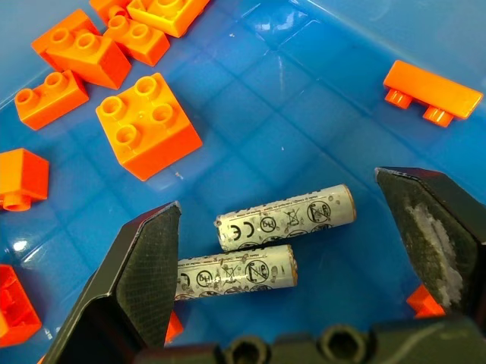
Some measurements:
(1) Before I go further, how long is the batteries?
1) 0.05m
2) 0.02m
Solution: 1
